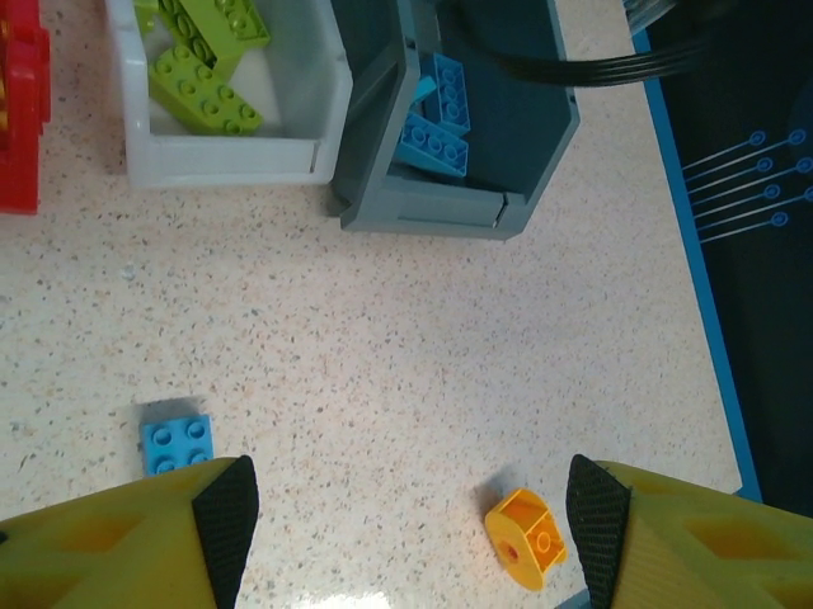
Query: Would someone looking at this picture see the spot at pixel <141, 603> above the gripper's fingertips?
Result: no
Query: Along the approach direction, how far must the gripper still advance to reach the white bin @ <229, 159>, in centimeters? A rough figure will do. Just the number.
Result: 21
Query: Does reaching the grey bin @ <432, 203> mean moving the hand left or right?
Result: right
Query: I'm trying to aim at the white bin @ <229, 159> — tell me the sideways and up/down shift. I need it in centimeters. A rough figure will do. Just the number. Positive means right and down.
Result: [-10, -2]
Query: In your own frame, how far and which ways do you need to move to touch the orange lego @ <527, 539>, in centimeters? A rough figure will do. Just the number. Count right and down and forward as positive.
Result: [8, 23, 17]
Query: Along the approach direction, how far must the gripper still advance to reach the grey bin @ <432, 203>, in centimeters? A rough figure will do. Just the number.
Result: 26
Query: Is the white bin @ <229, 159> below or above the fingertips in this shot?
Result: above
